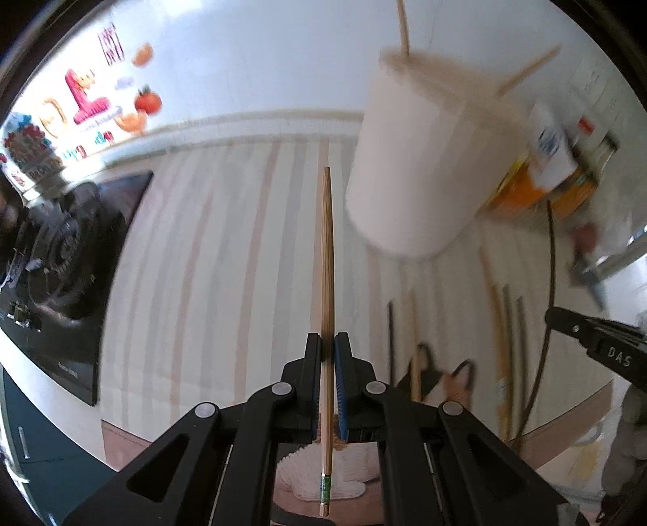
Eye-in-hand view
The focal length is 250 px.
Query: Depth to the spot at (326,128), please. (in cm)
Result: 34.4 centimeters.
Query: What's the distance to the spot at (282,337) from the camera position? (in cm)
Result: 22.9 centimeters.
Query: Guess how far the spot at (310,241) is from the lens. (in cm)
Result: 27.5 centimeters.
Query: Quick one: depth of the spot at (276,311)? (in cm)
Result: 24.0 centimeters.
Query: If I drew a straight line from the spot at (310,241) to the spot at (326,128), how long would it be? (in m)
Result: 0.205 meters.
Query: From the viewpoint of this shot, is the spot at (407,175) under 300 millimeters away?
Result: Yes.
